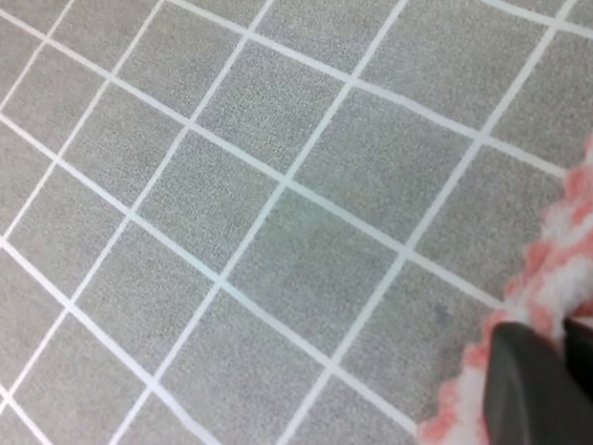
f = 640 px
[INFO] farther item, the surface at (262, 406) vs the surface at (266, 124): the surface at (266, 124)
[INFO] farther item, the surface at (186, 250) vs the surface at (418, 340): the surface at (186, 250)
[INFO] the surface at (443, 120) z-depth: 188 millimetres
